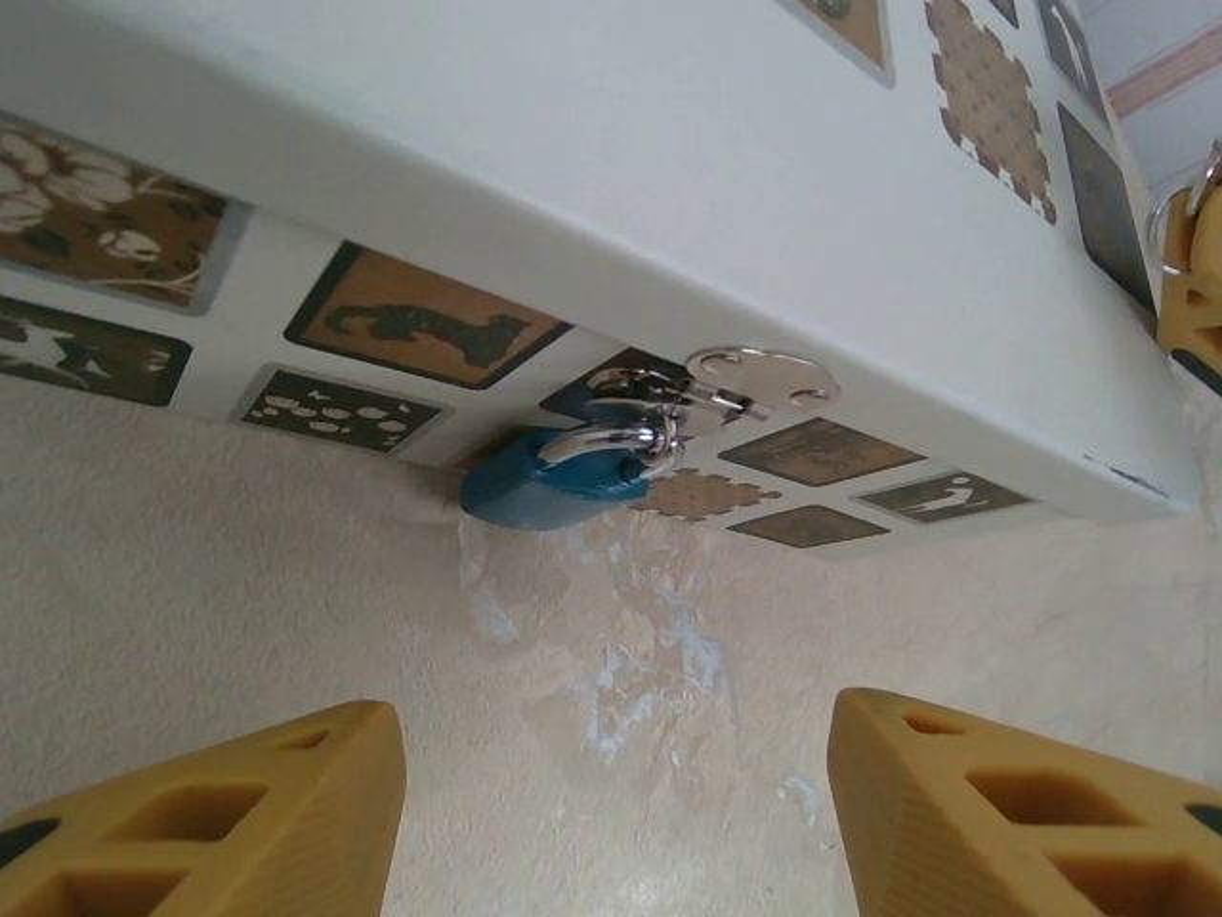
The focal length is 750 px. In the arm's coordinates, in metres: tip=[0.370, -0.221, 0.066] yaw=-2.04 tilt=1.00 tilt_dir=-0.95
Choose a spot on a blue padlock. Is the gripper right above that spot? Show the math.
Blue padlock: at (554, 478)
Spot straight below the gripper: (444, 733)
Offset right in the picture: about 0.000 m
Offset up in the picture: about 0.038 m
Picture right, in the arm's axes = (cos(yaw), sin(yaw)) = (cos(-2.04), sin(-2.04)) = (-0.452, -0.892)
Picture up, in the arm's axes = (-sin(yaw), cos(yaw)) = (0.892, -0.452)
Move = offset right * picture right + offset up * picture up = 0.000 * (-0.452, -0.892) + 0.038 * (0.892, -0.452) = (0.034, -0.017) m
Goal = tip + move = (0.370, -0.221) + (0.034, -0.017) = (0.404, -0.238) m
Length of the move = sqrt(0.034^2 + (-0.017)^2) = 0.038 m
Lined up (within 0.02 m)? 0.038 >= 0.02, so no
